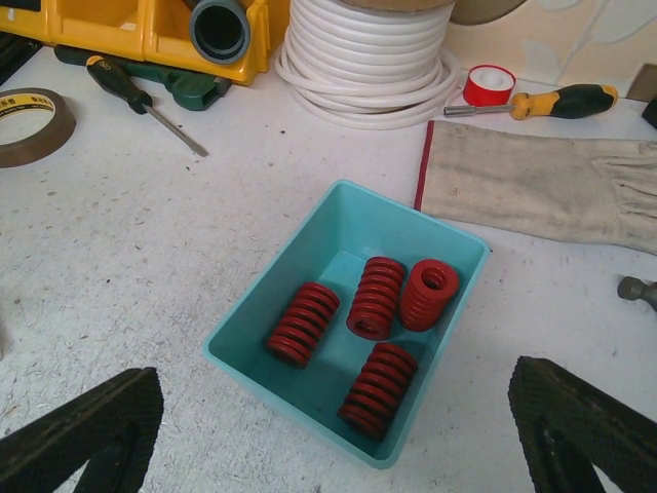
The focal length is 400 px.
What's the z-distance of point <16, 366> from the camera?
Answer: It's roughly 26.0 centimeters from the lens.
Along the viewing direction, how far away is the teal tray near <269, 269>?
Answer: Around 22.9 centimeters.
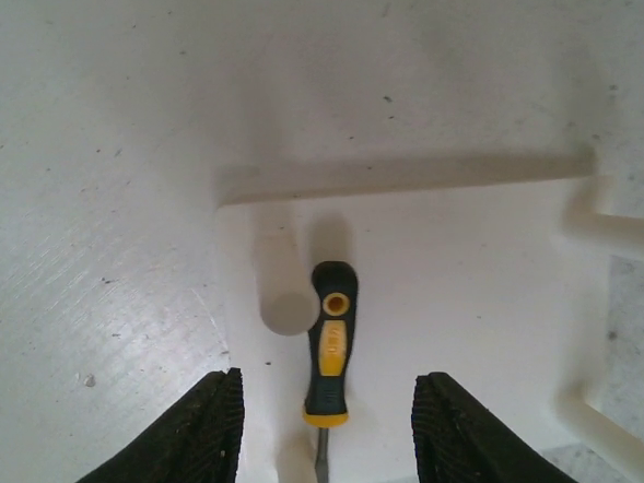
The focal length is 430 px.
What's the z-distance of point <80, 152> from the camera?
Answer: It's roughly 14.8 centimeters from the lens.
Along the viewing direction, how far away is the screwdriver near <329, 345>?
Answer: Around 14.0 centimeters.
